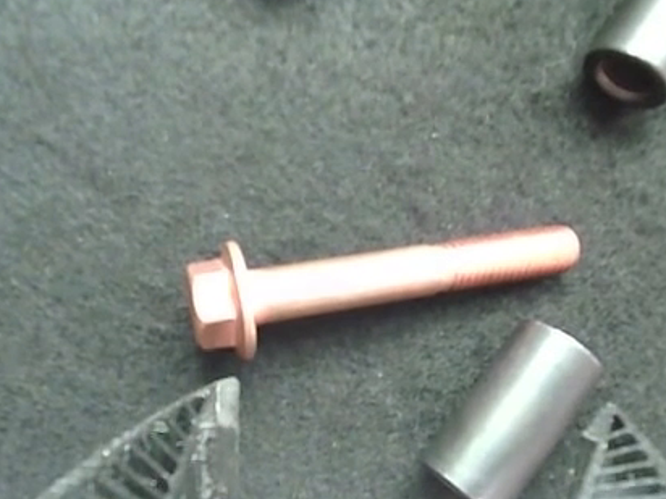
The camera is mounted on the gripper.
Tell me the distance from the camera to pixel x=193, y=97. -> The depth is 17.8 centimetres.
How far away does pixel x=455, y=54 sit from the point where this was shot? -> Close to 18.8 centimetres.
How much distance separates the camera from pixel x=424, y=417? -> Roughly 16.5 centimetres from the viewpoint.
Depth reading at pixel x=25, y=249? -> Pixel x=25, y=249 sits about 16.5 centimetres away.
Check: pixel x=254, y=396 nearer than 8 centimetres to camera? Write 1 for yes and 0 for no. -> 0
